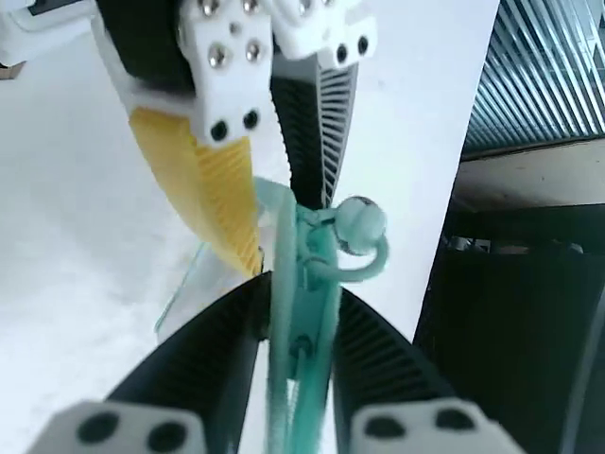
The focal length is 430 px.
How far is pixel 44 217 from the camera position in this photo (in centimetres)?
26.6

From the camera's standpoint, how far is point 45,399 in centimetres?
28.0

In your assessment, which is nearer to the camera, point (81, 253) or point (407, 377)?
point (407, 377)

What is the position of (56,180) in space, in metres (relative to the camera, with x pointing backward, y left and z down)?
(-0.268, 0.159, -0.029)

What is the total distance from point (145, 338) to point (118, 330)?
21 mm

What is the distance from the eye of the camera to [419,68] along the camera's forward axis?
53.4 cm

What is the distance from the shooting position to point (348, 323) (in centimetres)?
10.9

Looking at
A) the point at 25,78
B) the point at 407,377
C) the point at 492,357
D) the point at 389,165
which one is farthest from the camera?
the point at 492,357

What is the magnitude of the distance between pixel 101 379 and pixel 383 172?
358 mm

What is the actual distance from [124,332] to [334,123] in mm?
249

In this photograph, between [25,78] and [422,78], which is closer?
[25,78]

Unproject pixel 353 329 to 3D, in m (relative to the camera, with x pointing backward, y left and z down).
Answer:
(-0.107, -0.011, 0.026)

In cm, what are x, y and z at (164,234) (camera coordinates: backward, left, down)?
(-32.2, 11.1, 0.5)

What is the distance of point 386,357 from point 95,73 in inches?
10.62

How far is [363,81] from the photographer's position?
1.517 feet

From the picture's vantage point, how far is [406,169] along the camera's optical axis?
0.54m

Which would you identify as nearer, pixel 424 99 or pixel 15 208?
pixel 15 208

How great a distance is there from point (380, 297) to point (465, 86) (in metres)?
0.34

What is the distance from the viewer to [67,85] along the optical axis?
0.26 metres

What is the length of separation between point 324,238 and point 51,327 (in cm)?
23.6

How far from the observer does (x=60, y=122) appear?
10.41 inches

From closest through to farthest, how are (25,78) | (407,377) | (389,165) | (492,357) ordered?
1. (407,377)
2. (25,78)
3. (389,165)
4. (492,357)

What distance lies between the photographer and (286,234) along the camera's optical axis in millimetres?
129
